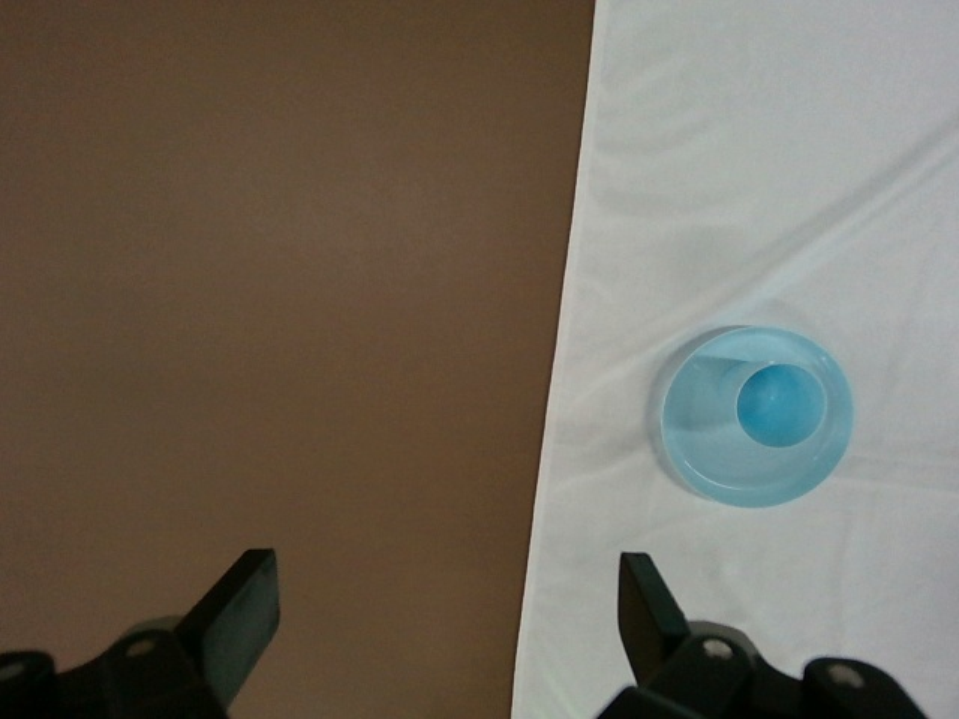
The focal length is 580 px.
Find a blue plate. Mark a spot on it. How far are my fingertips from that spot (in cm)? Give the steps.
Where the fingertips would meet: pixel (447, 585), depth ≈ 16.4 cm
Blue plate: pixel (757, 405), depth ≈ 57.9 cm
Forward = object depth − fingertip depth = 57.9 − 16.4 = 41.5 cm
Right of the fingertips ≈ 28.4 cm
Down from the fingertips ≈ -2.3 cm
Total distance = √(forward² + right² + down²) = √(41.5² + 28.4² + (-2.3)²) = 50.3 cm
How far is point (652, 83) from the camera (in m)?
0.55
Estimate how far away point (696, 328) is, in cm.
58.2
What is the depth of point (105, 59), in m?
0.60
